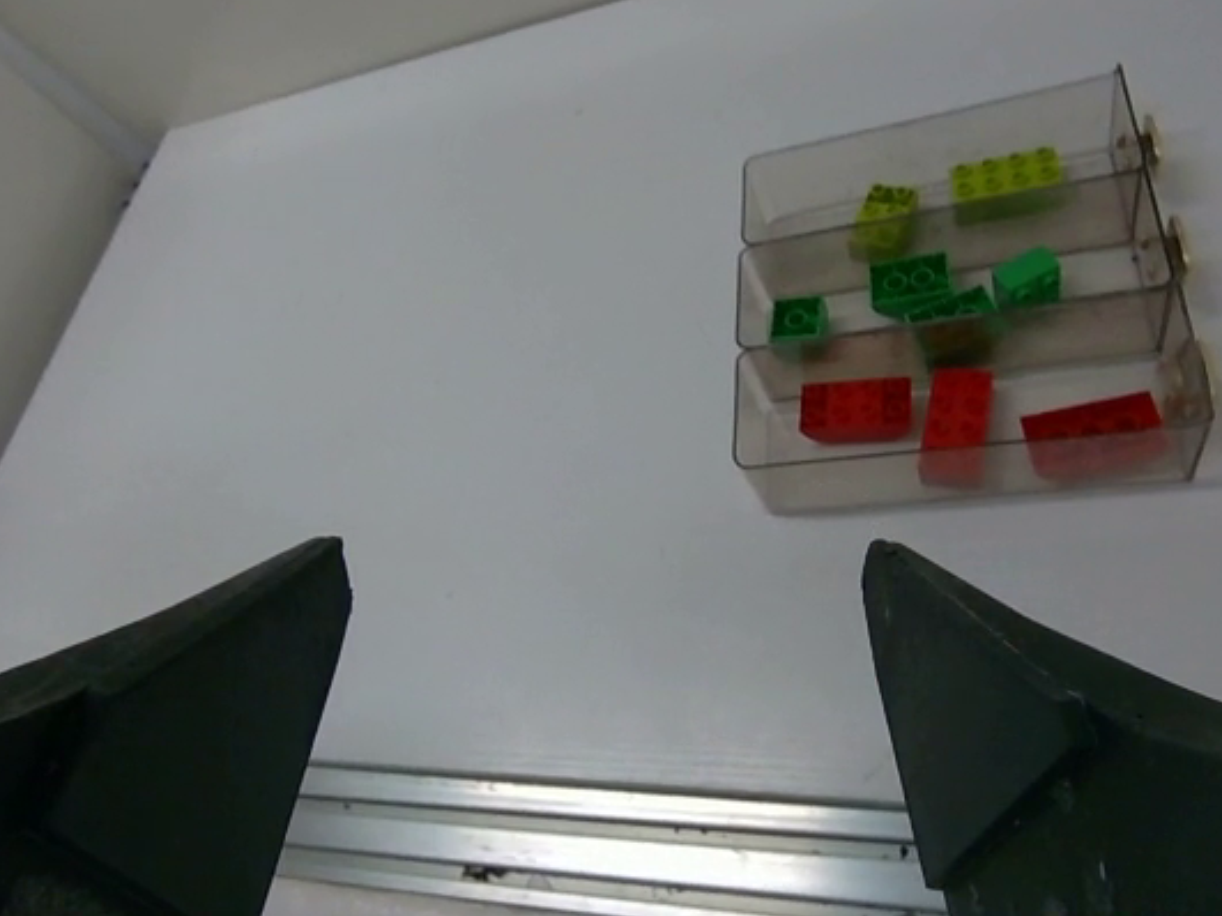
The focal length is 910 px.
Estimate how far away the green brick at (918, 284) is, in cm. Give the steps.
Physical size ≈ 4.8 cm
Endpoints: (870, 292), (949, 279)
Apparent size = √((949 - 870)² + (292 - 279)²) = 80 px
Distance from the camera = focal length × physical size / apparent size = 910 × 4.8 / 80 = 54.6 cm
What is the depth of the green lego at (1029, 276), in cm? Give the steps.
Physical size ≈ 3.5 cm
Endpoints: (992, 279), (1059, 274)
Apparent size = √((1059 - 992)² + (279 - 274)²) = 67 px
Distance from the camera = focal length × physical size / apparent size = 910 × 3.5 / 67 = 47.5 cm
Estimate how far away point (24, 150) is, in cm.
97.2
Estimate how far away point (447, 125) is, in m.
0.846
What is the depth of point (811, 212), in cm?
62.9
